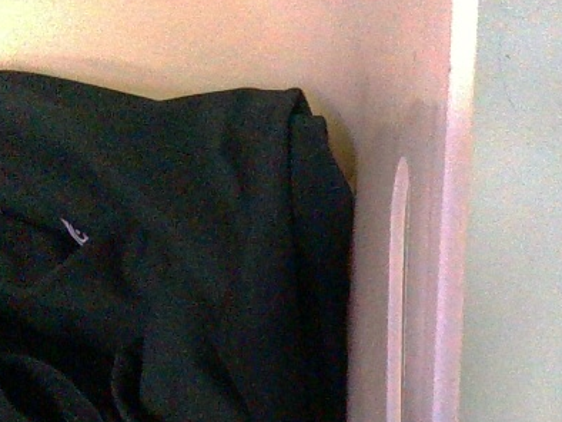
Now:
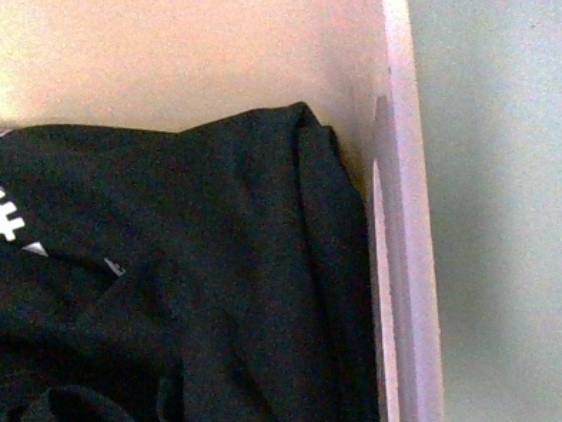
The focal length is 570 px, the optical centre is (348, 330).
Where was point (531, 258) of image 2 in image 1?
[471, 332]
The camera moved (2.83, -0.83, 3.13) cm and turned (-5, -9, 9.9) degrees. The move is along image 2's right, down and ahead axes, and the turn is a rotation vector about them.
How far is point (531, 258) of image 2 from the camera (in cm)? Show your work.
Match in image 1: (471, 332)
Lens distortion: small
With the camera's turn undone = (471, 332) rotated by (5, 9, -9.9) degrees = (563, 251)
Parallax in x = 563 − 531 = 32 px
Pixels from centre = 563 − 348 = 215 px
Depth = (focal length × move right − pixels from centre × move ahead) / parallax = (570 × 2.83 − 215 × 3.13) / 32 = (1613.1 − 672.95) / 32 = 940.15 / 32 = 29.4 cm
